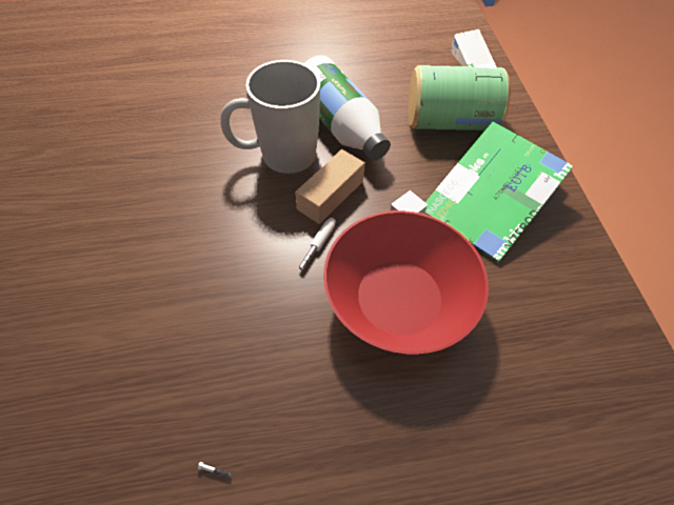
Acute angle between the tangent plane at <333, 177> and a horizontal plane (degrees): 0
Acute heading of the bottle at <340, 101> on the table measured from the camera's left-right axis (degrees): 59
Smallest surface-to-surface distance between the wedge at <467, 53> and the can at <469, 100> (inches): 2
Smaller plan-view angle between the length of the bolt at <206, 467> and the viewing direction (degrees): 76
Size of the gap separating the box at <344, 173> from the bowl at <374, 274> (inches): 2
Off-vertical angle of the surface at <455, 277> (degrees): 41
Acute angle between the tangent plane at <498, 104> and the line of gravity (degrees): 31
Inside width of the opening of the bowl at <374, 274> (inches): 6
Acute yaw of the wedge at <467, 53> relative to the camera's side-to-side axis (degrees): 70
